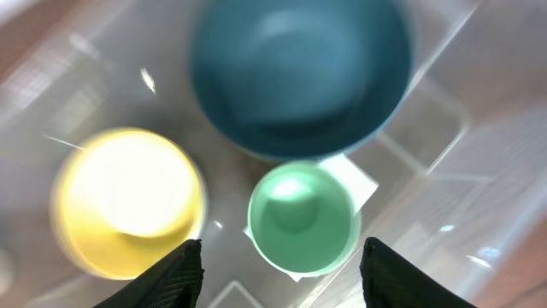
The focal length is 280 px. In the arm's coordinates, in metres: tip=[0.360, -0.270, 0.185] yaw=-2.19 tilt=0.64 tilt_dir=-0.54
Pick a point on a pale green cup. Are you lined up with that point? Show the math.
Pale green cup: pixel (291, 222)
Going straight down, the gripper lands at: (283, 223)
Error right in the picture: about 0.007 m
Error up in the picture: about 0.002 m
Picture right, in the arm's axes = (cos(yaw), sin(yaw)) = (cos(-2.19), sin(-2.19)) = (-0.580, -0.814)
Picture up, in the arm's axes = (-sin(yaw), cos(yaw)) = (0.814, -0.580)
Move = error right * picture right + error up * picture up = 0.007 * (-0.580, -0.814) + 0.002 * (0.814, -0.580) = (-0.002, -0.007) m
Goal = tip + move = (0.360, -0.270) + (-0.002, -0.007) = (0.358, -0.277) m
Distance to move = sqrt((-0.002)^2 + (-0.007)^2) = 0.007 m
Lined up (within 0.02 m)? 0.007 < 0.02, so yes
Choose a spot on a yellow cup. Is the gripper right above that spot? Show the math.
Yellow cup: pixel (130, 197)
Going straight down, the gripper lands at: (283, 223)
Error right in the picture: about -0.152 m
Error up in the picture: about 0.022 m
Picture right, in the arm's axes = (cos(yaw), sin(yaw)) = (cos(-2.19), sin(-2.19)) = (-0.580, -0.814)
Picture up, in the arm's axes = (-sin(yaw), cos(yaw)) = (0.814, -0.580)
Move = error right * picture right + error up * picture up = -0.152 * (-0.580, -0.814) + 0.022 * (0.814, -0.580) = (0.106, 0.111) m
Goal = tip + move = (0.360, -0.270) + (0.106, 0.111) = (0.466, -0.159) m
Distance to move = sqrt(0.106^2 + 0.111^2) = 0.153 m
Lined up (within 0.02 m)? 0.153 >= 0.02, so no
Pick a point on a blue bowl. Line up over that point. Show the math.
Blue bowl: pixel (302, 61)
Going straight down, the gripper lands at: (283, 223)
Error right in the picture: about 0.018 m
Error up in the picture: about 0.157 m
Picture right, in the arm's axes = (cos(yaw), sin(yaw)) = (cos(-2.19), sin(-2.19)) = (-0.580, -0.814)
Picture up, in the arm's axes = (-sin(yaw), cos(yaw)) = (0.814, -0.580)
Move = error right * picture right + error up * picture up = 0.018 * (-0.580, -0.814) + 0.157 * (0.814, -0.580) = (0.117, -0.106) m
Goal = tip + move = (0.360, -0.270) + (0.117, -0.106) = (0.477, -0.376) m
Distance to move = sqrt(0.117^2 + (-0.106)^2) = 0.158 m
Lined up already (within 0.02 m)? 0.158 >= 0.02, so no
